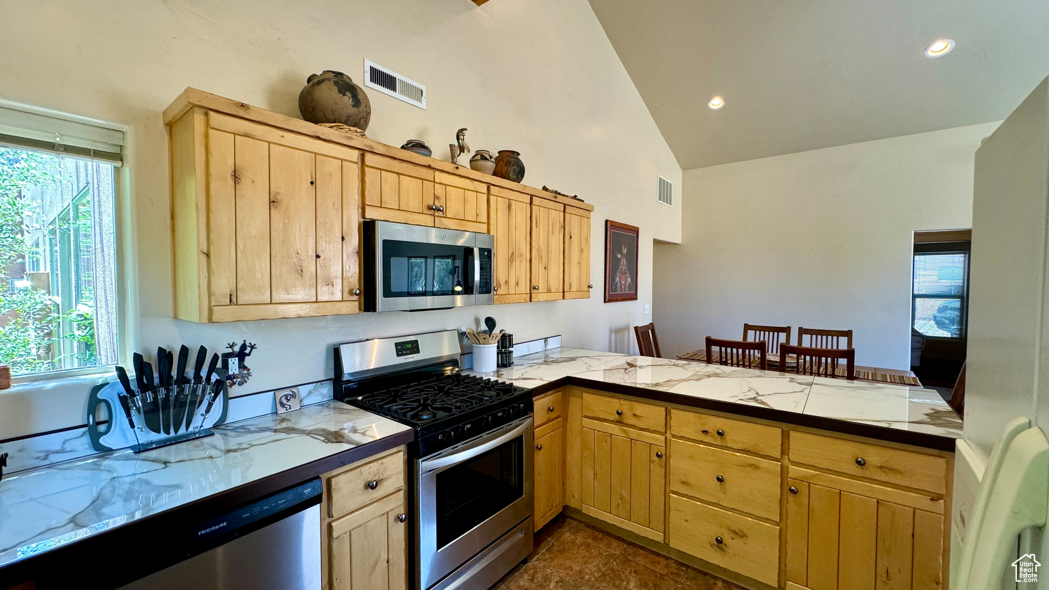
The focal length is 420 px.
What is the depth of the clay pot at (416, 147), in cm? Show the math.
Opposite edges: (401, 145), (431, 155)
Physical span across the line of sight ≈ 16.0 cm
Apparent span = √((431 - 401)² + (155 - 145)²) = 32 px
Distance from the camera = focal length · physical span / apparent span = 420 · 16.0 / 32 = 210.0 cm
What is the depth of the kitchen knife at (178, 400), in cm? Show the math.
Opposite edges: (183, 344), (178, 432)
Physical span across the line of sight ≈ 31.8 cm
Apparent span = √((183 - 178)² + (432 - 344)²) = 88 px
Distance from the camera = focal length · physical span / apparent span = 420 · 31.8 / 88 = 151.8 cm
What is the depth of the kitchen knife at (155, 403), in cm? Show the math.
Opposite edges: (149, 362), (153, 431)
Physical span across the line of sight ≈ 24.2 cm
Apparent span = √((153 - 149)² + (431 - 362)²) = 69 px
Distance from the camera = focal length · physical span / apparent span = 420 · 24.2 / 69 = 147.3 cm
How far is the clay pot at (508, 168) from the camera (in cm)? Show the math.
Opposite edges: (511, 150), (511, 181)
Physical span across the line of sight ≈ 19.9 cm
Apparent span = 181 - 150 = 31 px
Distance from the camera = focal length · physical span / apparent span = 420 · 19.9 / 31 = 269.6 cm
